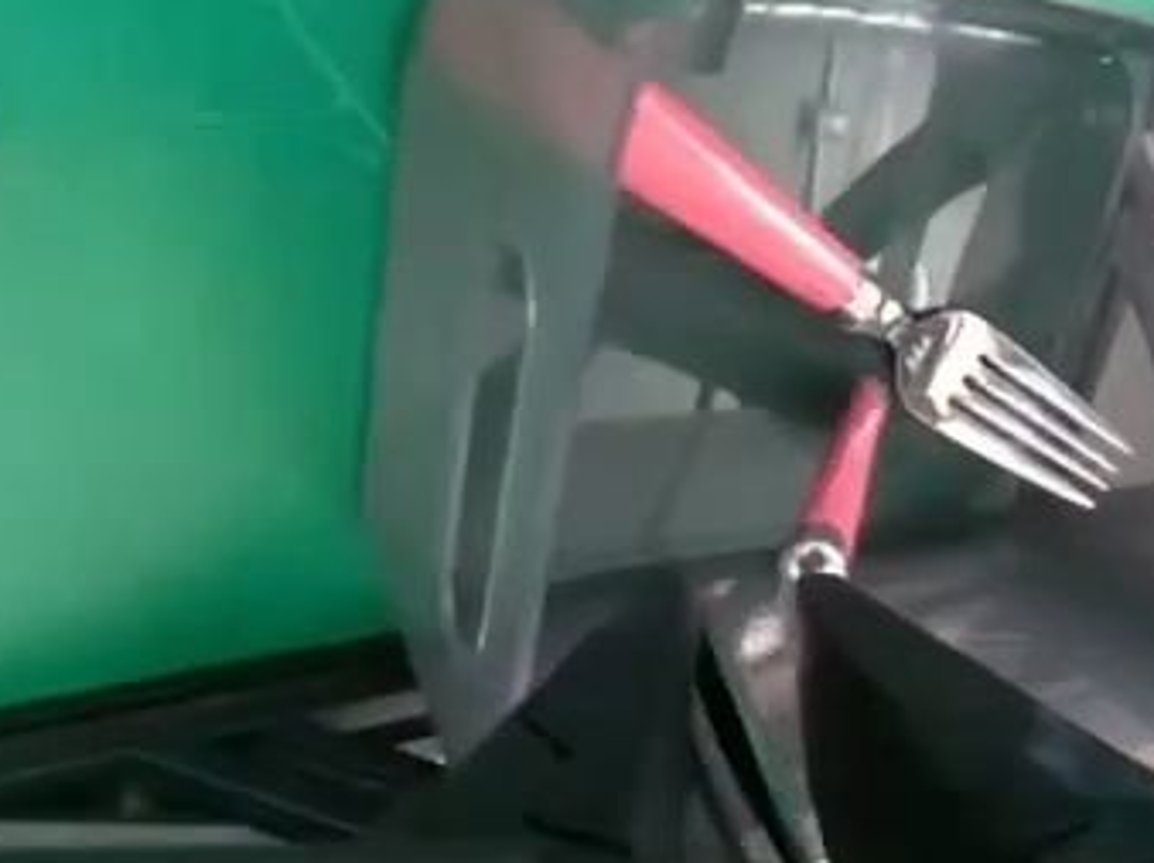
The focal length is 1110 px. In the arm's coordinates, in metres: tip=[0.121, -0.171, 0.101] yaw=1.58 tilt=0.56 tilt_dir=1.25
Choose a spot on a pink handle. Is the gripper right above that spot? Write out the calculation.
Pink handle: pixel (681, 172)
Where the gripper would land: (425, 320)
Offset right in the picture ≈ 0.046 m
Offset up in the picture ≈ 0.018 m
Picture right, in the arm's axes = (cos(yaw), sin(yaw)) = (cos(1.58), sin(1.58)) = (-0.009, 1.000)
Picture up, in the arm's axes = (-sin(yaw), cos(yaw)) = (-1.000, -0.009)
Move = offset right * picture right + offset up * picture up = 0.046 * (-0.009, 1.000) + 0.018 * (-1.000, -0.009) = (-0.018, 0.046) m
Goal = tip + move = (0.121, -0.171) + (-0.018, 0.046) = (0.103, -0.125) m
Distance to move = sqrt((-0.018)^2 + 0.046^2) = 0.049 m
Lined up (within 0.02 m)? 0.049 >= 0.02, so no
